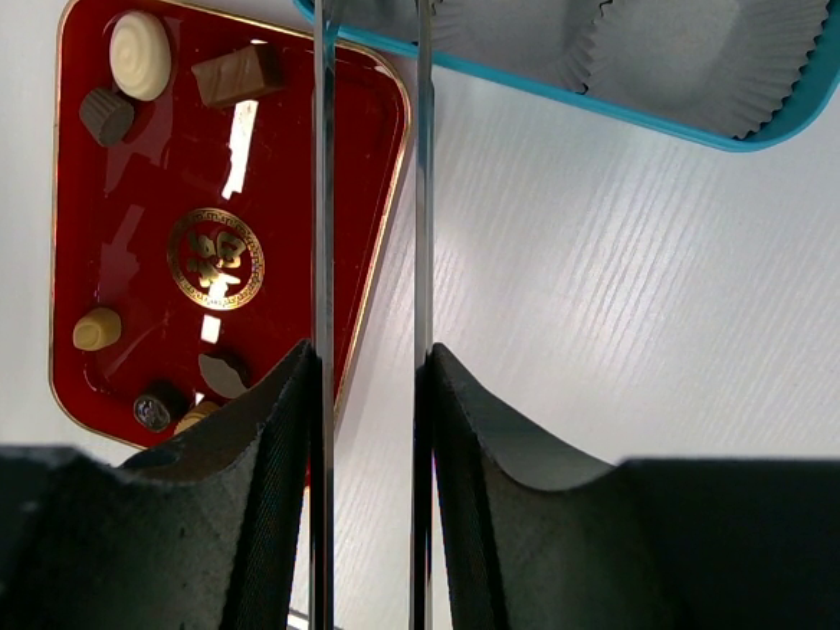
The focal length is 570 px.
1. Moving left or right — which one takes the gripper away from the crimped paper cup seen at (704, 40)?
left
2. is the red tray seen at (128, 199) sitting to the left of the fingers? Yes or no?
Yes.
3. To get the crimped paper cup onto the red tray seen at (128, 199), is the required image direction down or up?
down
